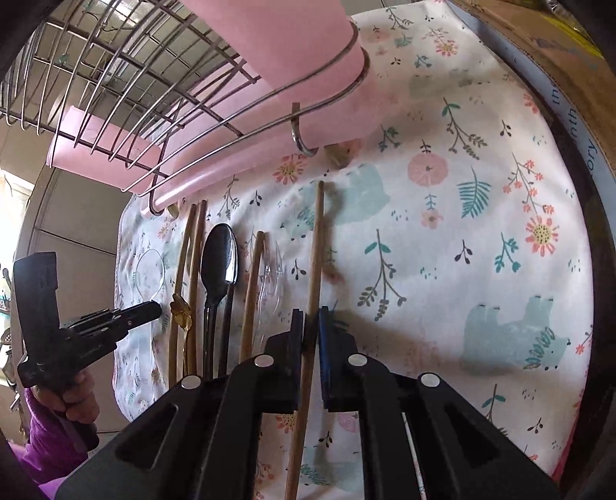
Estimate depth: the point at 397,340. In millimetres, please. 105 mm.
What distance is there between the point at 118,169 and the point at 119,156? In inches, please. 1.8 in.
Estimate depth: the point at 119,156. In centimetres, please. 13.1 cm.
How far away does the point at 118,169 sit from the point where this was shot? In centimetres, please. 16.3 cm.
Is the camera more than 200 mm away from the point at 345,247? No.
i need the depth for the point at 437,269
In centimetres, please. 10.2 cm.
